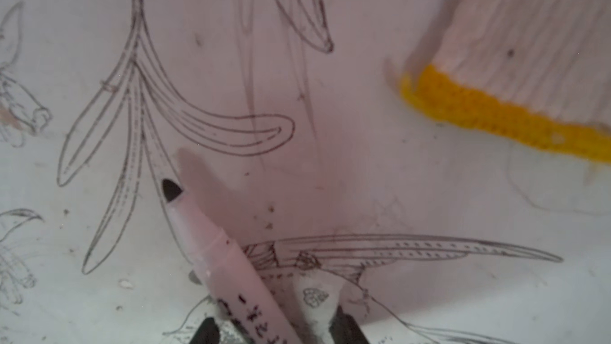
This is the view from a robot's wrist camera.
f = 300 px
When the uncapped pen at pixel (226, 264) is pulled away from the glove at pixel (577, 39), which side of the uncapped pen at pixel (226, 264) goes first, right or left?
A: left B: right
A
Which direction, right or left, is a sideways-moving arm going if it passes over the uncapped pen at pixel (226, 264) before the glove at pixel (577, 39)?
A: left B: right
B
